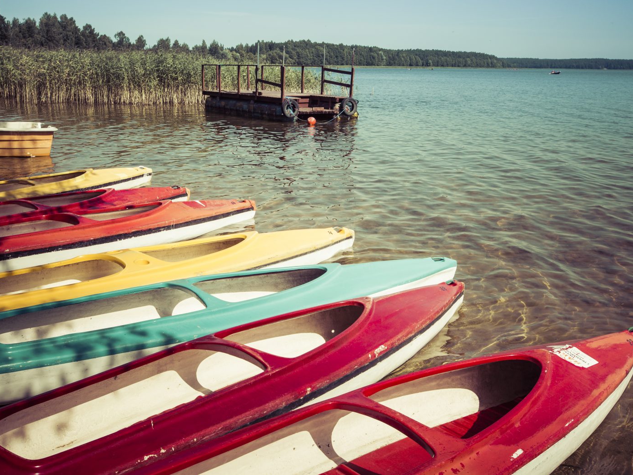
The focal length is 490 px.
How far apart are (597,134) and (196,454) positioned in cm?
1915

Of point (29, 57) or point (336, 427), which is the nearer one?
point (336, 427)

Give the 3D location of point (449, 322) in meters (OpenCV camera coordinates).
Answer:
(1.29, 0.82, 4.82)

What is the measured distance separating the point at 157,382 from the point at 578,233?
21.5 ft

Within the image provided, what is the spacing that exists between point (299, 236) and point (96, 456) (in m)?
3.78

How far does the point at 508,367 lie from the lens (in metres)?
3.01

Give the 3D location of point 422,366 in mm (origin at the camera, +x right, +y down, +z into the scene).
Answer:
(884, 1071, 4132)

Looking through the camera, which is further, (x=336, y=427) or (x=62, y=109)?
(x=62, y=109)

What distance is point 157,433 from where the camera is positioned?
2275 mm

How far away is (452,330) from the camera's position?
15.4ft

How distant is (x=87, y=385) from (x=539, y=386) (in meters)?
2.44

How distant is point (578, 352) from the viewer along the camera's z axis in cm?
320

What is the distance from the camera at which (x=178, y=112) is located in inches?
873

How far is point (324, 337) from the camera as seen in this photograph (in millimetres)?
3634

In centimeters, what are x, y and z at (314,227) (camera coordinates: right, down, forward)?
(-3, -15, 750)

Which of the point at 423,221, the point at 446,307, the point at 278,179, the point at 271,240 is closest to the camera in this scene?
the point at 446,307

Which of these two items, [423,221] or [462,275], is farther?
[423,221]

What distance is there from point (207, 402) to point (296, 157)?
1115cm

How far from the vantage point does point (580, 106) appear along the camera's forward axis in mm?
29390

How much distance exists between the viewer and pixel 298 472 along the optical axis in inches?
97.4

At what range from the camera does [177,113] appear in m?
21.8

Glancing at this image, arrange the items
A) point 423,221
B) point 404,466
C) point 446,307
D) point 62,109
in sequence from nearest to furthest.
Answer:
point 404,466 → point 446,307 → point 423,221 → point 62,109

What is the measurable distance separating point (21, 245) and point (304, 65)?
18.8 meters
